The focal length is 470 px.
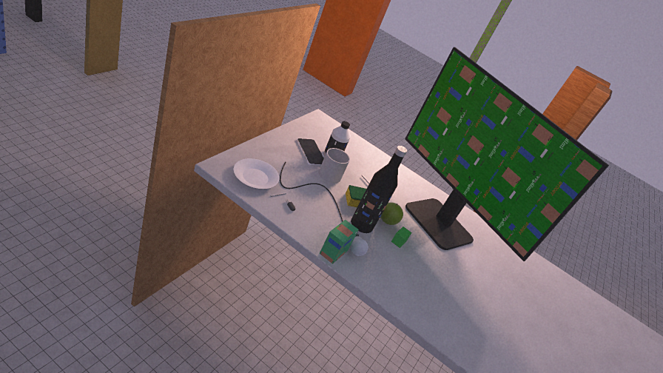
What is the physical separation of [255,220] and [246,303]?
1.811 ft

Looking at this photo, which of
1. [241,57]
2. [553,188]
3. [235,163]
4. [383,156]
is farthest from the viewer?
[383,156]

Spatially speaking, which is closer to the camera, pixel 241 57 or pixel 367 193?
pixel 367 193

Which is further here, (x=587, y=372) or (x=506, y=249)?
(x=506, y=249)

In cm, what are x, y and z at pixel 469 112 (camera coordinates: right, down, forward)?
(43.1, -23.0, 147.3)

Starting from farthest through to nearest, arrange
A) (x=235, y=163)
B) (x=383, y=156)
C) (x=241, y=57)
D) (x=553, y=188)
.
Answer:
(x=383, y=156)
(x=241, y=57)
(x=235, y=163)
(x=553, y=188)

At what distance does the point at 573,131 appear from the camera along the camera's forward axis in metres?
2.32

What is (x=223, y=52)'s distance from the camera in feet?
4.83

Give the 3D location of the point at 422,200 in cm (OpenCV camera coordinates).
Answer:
(32.4, 4.9, 168.7)

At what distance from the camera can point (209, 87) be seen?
151.9 centimetres

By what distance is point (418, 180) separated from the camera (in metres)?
1.80

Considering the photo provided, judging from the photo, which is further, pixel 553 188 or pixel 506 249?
pixel 506 249

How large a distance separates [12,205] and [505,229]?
6.907ft

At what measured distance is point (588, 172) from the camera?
120.4 cm

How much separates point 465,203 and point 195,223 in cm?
110.6

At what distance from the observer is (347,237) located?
127.6cm

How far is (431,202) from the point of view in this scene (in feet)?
5.56

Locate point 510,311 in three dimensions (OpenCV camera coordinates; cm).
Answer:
(53.7, 37.3, 141.2)

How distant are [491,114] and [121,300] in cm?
162.5

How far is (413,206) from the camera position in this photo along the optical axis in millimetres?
1636

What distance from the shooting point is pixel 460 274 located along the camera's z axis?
1.46 metres

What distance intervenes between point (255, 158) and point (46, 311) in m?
1.07

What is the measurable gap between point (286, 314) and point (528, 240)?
1230 millimetres
